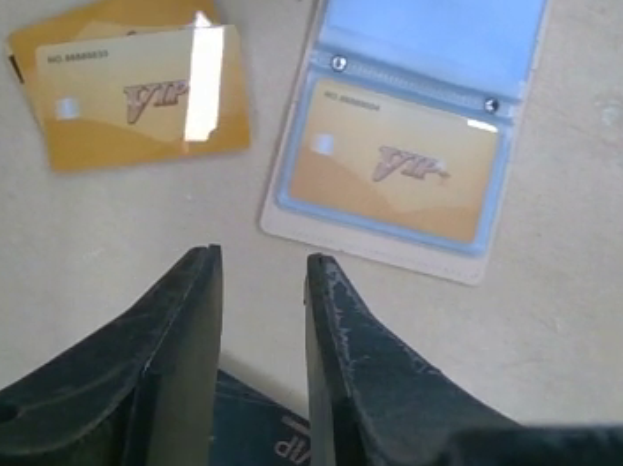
- Can you estimate how wide the orange-yellow card near 138,97 actually is? I need it in millimeters.
- 53 millimetres
- What is the distance between the camera and the orange-yellow card near 138,97? I need it in millimeters.
- 322 millimetres
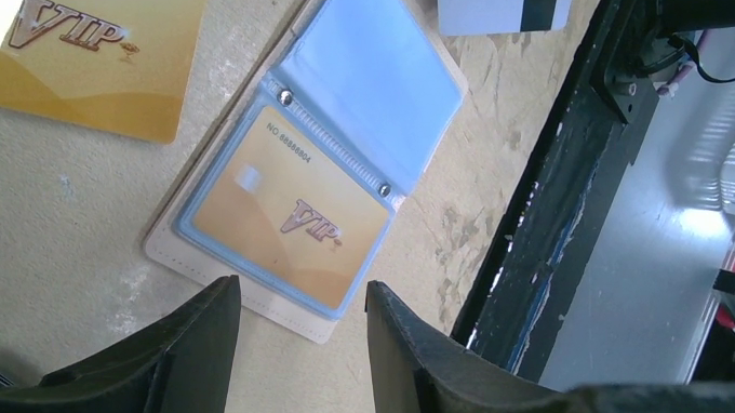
- Can you estimate how wide the card near 286,211 actually is? I need it in millimeters.
- 55 millimetres
- What is the distance between the camera and the card near 286,211? I need it in millimeters.
- 192 millimetres
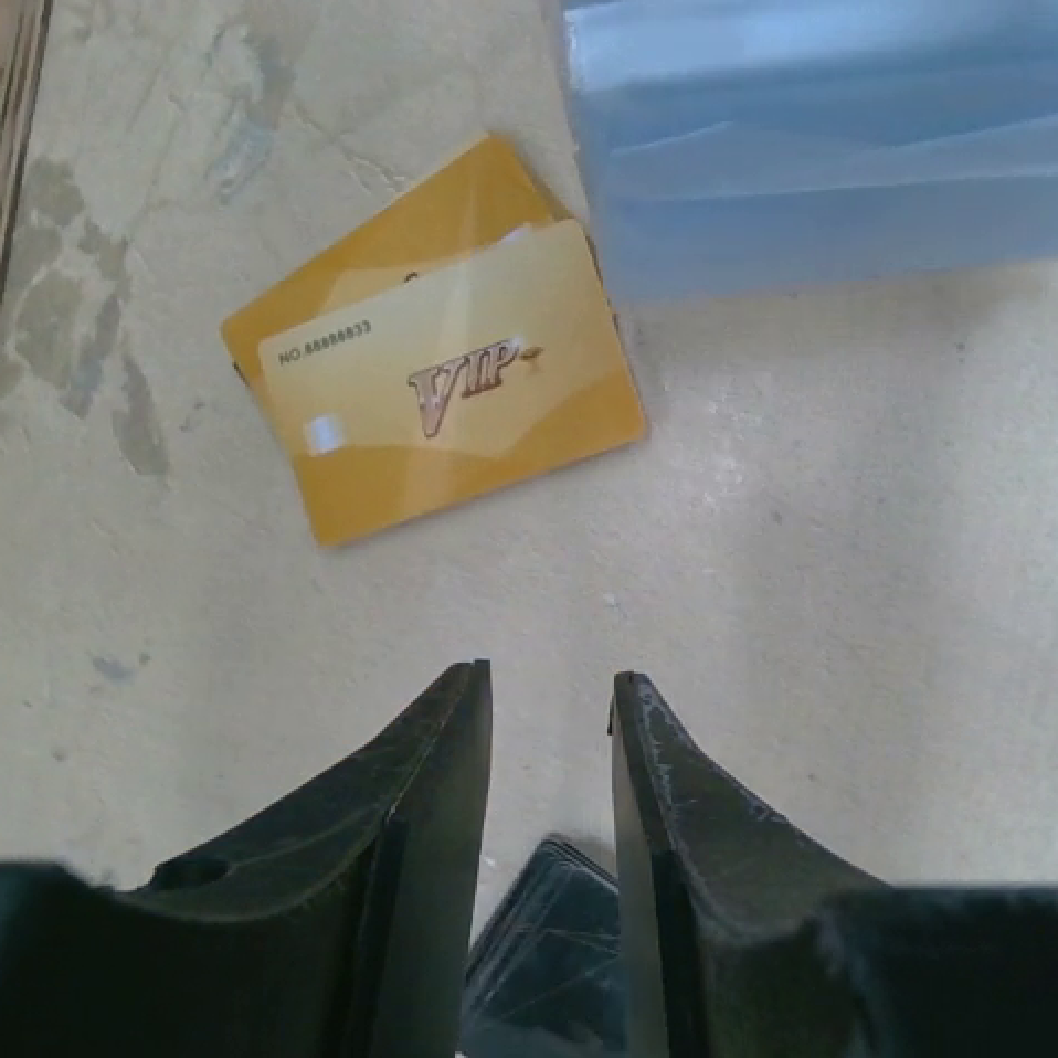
- What is the distance between the camera and the orange-yellow card near 451,385? I need it in millimeters.
- 225 millimetres
